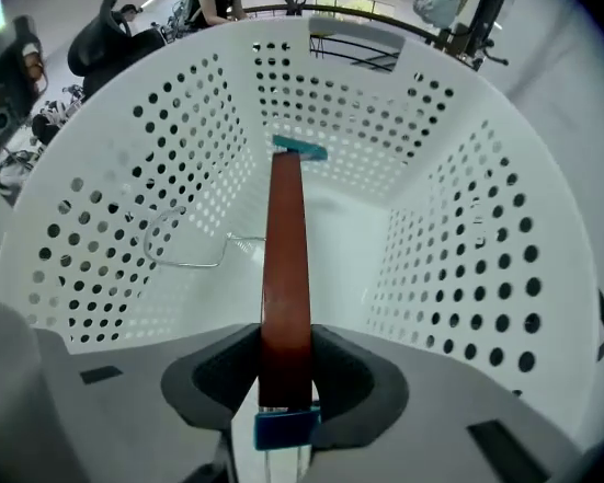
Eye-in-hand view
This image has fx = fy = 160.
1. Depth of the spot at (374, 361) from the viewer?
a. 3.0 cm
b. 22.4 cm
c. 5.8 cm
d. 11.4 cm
c. 5.8 cm
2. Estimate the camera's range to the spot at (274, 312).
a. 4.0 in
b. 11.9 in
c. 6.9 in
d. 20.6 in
a. 4.0 in
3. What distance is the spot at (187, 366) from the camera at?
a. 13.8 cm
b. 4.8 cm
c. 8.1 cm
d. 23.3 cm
b. 4.8 cm
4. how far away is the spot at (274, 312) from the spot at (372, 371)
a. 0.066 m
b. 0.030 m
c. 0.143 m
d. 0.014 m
a. 0.066 m
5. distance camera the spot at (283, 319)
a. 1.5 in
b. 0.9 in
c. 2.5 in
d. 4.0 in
d. 4.0 in
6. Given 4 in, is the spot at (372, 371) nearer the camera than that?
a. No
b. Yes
b. Yes
